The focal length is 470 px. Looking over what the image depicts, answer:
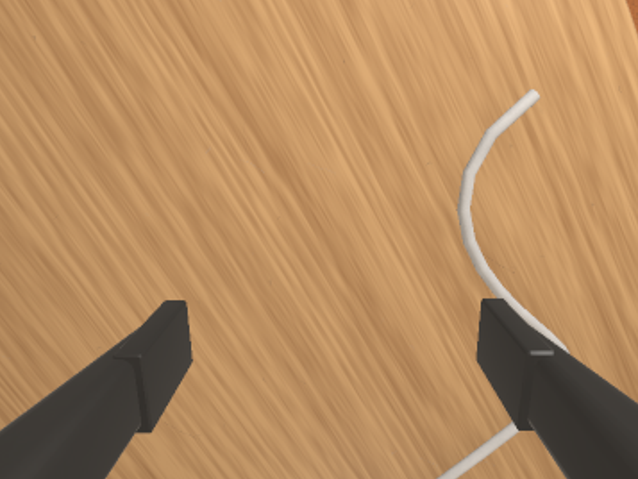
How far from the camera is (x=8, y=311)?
0.23 m

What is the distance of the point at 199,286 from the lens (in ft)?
0.75

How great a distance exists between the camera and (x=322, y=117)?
0.701 feet

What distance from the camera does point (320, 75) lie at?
0.21 meters

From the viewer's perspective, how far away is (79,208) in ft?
0.72

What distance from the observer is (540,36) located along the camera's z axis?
20.8cm

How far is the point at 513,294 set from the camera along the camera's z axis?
23.3 cm

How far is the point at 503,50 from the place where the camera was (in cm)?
20.9
